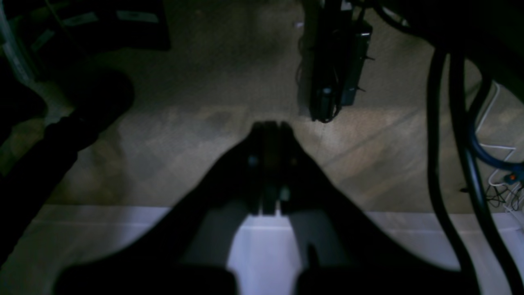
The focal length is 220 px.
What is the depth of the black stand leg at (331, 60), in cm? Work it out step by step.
Actual size: about 12.3 cm
Edge pixels: (314, 59), (363, 64)
Size in the image = sqrt((363 - 314)^2 + (64 - 59)^2) = 49 px
Distance from the camera = focal length * actual size / size in the image = 220 * 12.3 / 49 = 55.2 cm
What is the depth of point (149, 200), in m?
1.121
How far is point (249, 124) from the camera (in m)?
0.765
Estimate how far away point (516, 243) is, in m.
1.049
